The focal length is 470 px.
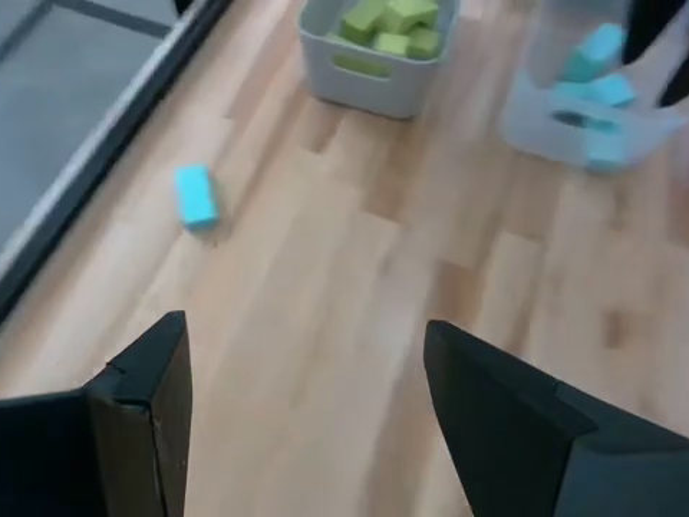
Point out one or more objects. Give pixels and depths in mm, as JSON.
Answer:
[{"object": "blue-block bin", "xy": [583, 105], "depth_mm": 399}]

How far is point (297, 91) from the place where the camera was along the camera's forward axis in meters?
0.488

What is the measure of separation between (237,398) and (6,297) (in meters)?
0.217

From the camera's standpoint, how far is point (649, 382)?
38.0 centimetres

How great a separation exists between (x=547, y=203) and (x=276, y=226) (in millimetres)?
251

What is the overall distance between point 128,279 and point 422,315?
0.830 feet

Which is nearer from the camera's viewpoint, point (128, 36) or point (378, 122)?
point (378, 122)

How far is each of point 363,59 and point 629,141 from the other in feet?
0.783

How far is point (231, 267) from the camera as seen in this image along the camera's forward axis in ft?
1.308

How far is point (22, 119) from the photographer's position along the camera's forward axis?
150.6 centimetres

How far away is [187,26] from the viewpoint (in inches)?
19.71

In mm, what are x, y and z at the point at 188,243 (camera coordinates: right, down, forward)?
(-140, -14, 406)

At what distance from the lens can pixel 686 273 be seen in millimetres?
422

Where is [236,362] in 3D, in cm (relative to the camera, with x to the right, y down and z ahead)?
(-8.7, 8.3, 36.5)

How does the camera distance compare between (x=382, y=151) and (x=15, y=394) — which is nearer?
(x=15, y=394)

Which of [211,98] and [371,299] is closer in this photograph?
[371,299]

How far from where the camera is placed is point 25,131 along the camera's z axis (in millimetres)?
1487

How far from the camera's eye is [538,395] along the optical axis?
73 mm
